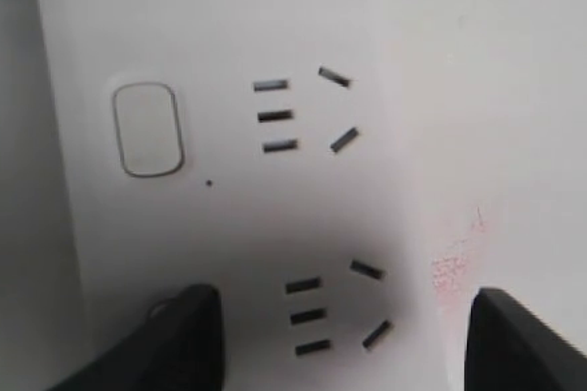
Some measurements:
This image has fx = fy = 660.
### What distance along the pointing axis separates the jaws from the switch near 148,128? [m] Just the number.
0.019

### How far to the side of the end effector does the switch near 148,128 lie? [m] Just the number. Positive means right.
-0.036

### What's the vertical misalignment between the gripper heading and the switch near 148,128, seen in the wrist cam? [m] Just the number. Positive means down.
-0.040

